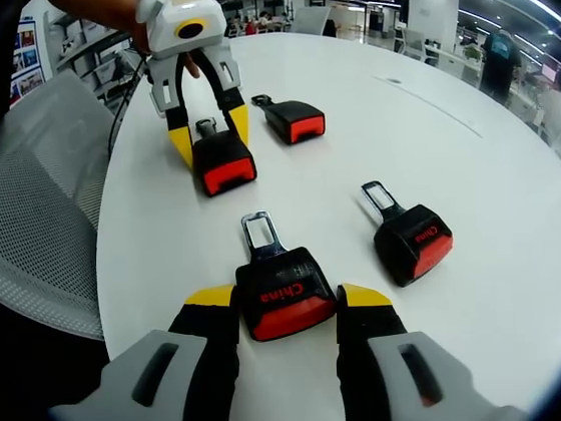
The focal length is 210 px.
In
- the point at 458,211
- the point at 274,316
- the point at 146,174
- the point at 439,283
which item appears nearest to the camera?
the point at 274,316

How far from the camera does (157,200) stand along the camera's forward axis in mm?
187

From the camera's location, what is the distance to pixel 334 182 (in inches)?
7.50

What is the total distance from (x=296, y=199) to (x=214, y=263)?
0.276 ft

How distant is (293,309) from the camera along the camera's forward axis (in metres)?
0.100

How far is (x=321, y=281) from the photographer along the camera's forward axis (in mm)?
111

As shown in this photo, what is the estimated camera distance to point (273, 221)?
0.167 metres

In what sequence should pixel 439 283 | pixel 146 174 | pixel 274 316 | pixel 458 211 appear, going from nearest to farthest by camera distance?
pixel 274 316, pixel 439 283, pixel 458 211, pixel 146 174

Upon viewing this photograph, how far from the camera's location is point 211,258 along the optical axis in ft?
0.485

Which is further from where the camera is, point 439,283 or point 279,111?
point 279,111

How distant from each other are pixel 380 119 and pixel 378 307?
280mm

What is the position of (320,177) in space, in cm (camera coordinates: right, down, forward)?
(3.7, -3.1, 19.6)

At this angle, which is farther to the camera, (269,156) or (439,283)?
(269,156)

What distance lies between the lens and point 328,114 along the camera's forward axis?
0.917 ft

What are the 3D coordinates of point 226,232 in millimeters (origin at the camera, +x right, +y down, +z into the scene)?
(-42, 17, 162)

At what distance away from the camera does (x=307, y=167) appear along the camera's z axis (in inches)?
8.10

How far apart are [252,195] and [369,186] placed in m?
0.104

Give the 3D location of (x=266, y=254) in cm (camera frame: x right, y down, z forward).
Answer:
(-0.9, 2.8, 13.4)

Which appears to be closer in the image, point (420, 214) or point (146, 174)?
point (420, 214)

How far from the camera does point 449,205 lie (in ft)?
0.538

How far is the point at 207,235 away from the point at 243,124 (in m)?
0.124

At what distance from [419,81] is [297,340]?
27.02 inches

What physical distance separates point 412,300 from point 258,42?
1.256 meters
